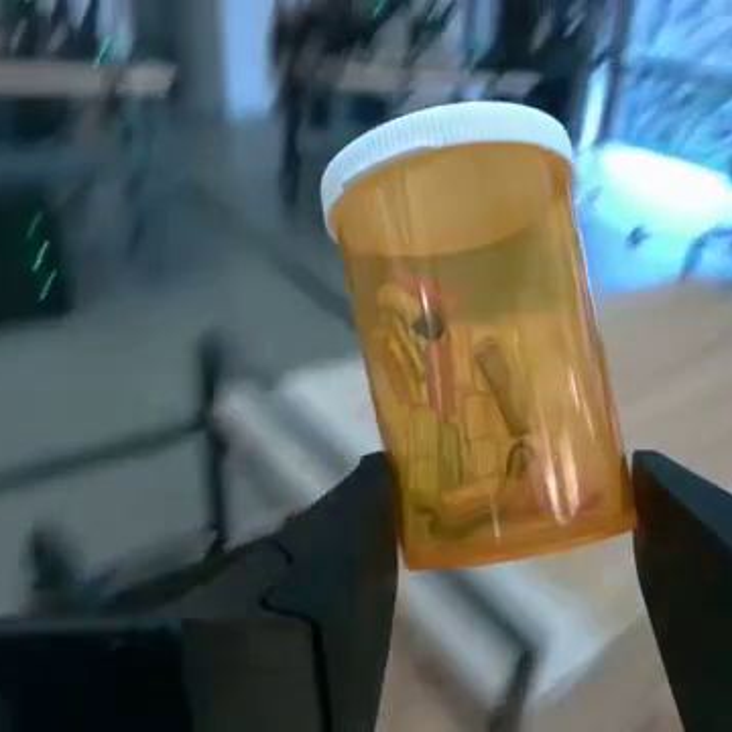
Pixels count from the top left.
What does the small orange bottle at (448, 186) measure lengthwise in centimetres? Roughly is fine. 7 cm
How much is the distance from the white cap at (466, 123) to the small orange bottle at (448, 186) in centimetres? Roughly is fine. 1 cm
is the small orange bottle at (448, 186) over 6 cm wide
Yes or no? no
